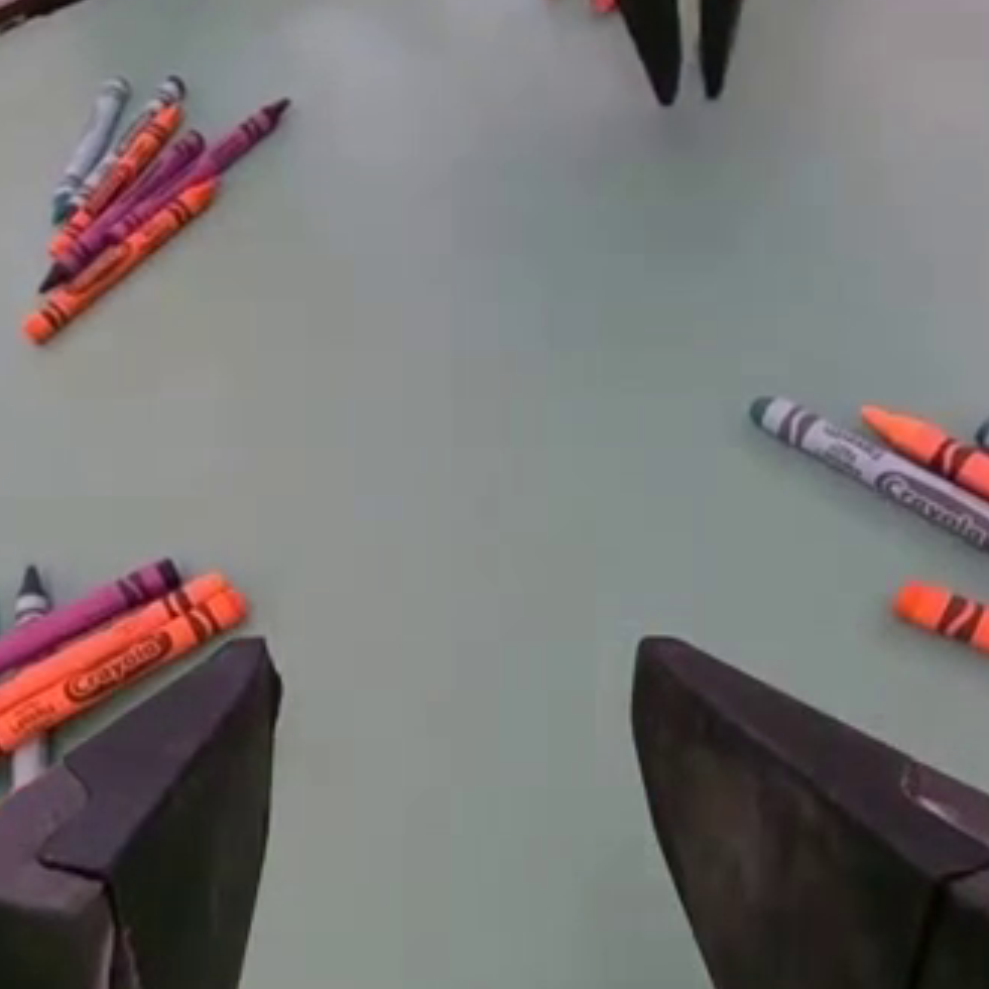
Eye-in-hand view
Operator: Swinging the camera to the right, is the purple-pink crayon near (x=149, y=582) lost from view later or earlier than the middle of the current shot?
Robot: earlier
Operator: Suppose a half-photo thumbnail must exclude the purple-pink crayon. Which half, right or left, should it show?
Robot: right
